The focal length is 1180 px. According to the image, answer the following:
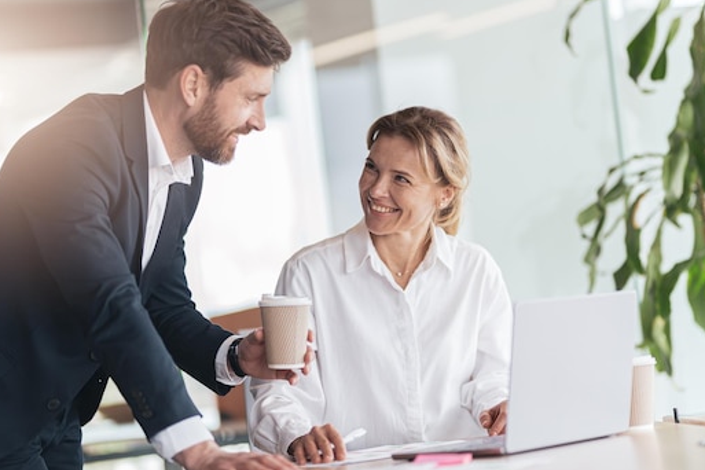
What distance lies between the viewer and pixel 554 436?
1864 mm

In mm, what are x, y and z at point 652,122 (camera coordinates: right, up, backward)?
(1072, 401, -4260)

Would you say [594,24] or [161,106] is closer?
[161,106]

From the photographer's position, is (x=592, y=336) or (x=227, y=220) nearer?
(x=592, y=336)

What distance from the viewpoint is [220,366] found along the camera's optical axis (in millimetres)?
2102

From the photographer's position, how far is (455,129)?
2672mm

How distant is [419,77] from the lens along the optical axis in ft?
13.2

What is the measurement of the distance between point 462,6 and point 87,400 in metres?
2.40

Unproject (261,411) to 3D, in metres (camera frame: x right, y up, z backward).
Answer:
(-0.17, -0.34, -2.27)

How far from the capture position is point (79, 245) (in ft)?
5.71

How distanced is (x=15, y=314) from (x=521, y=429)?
2.70ft

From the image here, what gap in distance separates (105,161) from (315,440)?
1.95 ft

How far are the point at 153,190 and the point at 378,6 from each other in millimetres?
2143

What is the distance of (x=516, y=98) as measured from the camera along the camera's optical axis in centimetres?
410

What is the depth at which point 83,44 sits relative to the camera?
4.36 metres

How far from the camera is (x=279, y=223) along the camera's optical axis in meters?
5.74

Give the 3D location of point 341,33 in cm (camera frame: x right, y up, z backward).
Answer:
(-4, 67, -397)

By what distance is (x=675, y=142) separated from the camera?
3.53 meters

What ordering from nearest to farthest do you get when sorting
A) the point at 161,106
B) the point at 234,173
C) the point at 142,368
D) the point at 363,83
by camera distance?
the point at 142,368, the point at 161,106, the point at 363,83, the point at 234,173

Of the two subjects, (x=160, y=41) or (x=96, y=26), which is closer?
(x=160, y=41)

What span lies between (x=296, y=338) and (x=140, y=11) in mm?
2067

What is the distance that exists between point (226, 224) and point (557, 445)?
3.68 m

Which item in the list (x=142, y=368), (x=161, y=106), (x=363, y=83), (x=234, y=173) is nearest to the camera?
(x=142, y=368)
